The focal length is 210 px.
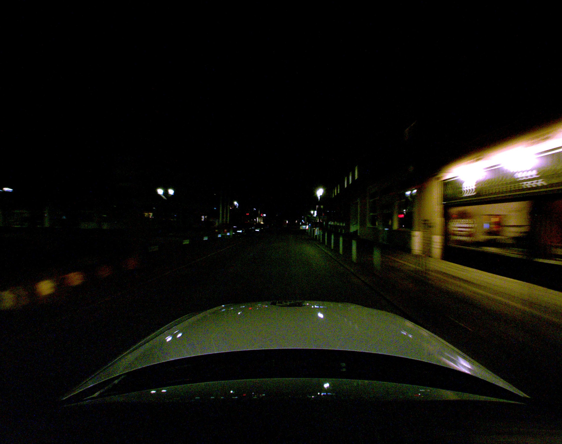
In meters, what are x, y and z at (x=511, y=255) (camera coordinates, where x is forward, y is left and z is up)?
(5.54, -5.97, -0.89)

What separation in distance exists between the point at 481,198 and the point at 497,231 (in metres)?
2.84

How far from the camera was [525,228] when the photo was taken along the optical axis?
5.21 metres

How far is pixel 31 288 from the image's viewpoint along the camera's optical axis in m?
4.32

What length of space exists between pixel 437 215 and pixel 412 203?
2552mm

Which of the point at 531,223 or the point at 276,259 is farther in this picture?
the point at 276,259

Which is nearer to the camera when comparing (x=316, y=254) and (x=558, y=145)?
(x=558, y=145)

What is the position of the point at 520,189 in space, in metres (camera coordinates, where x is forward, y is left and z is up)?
(5.09, -5.69, 0.76)

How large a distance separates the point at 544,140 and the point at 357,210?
62.1ft

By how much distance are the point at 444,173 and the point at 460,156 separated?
0.92 metres

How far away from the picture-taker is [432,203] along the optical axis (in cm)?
892

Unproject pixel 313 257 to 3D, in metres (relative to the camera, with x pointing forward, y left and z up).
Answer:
(9.22, -1.24, -1.58)

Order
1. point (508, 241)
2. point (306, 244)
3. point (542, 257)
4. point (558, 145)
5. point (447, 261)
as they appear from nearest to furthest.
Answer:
point (558, 145)
point (542, 257)
point (508, 241)
point (447, 261)
point (306, 244)

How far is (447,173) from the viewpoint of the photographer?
8036 mm

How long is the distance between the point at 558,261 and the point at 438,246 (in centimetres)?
397

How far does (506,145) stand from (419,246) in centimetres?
513

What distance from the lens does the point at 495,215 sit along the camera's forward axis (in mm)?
7976

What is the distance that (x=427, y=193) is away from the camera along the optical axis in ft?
30.6

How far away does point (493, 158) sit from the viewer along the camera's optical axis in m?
5.86

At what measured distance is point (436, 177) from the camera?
855 centimetres

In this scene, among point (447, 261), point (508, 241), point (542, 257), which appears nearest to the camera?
point (542, 257)

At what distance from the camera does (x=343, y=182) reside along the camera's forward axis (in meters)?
28.6
